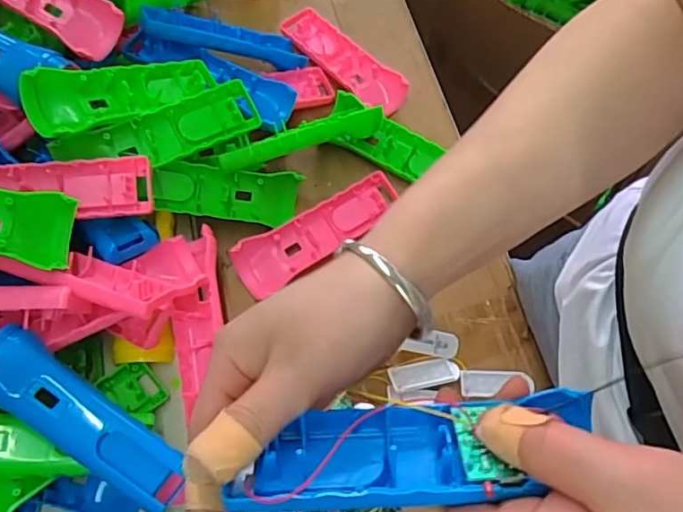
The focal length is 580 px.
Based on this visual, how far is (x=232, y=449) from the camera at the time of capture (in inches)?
8.45

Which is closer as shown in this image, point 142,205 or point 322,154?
point 142,205

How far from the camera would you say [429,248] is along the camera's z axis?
0.262 m

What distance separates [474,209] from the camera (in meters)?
0.263

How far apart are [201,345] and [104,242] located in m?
0.104

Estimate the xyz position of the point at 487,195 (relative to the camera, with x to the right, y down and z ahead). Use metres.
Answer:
(0.067, -0.027, 0.263)

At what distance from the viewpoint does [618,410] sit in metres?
0.330

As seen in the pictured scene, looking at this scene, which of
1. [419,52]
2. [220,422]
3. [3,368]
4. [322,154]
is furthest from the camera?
[419,52]

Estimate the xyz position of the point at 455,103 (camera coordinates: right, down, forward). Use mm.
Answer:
(151, -202, 761)

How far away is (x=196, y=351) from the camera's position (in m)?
0.440

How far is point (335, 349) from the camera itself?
0.761ft

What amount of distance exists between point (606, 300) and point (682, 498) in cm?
18.4

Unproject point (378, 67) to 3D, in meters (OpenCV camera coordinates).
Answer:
(0.037, -0.186, 0.567)

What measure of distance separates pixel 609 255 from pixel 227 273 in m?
0.298

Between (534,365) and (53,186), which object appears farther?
(534,365)

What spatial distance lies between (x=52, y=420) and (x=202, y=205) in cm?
19.2

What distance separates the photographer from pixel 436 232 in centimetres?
26.2

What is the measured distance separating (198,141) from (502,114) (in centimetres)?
25.7

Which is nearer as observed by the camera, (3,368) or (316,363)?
(316,363)

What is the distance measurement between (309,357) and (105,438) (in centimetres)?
21.2

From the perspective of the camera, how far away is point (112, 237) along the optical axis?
41.8cm

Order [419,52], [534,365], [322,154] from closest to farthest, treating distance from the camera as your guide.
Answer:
[534,365] → [322,154] → [419,52]

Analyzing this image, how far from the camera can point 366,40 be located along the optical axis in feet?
2.006
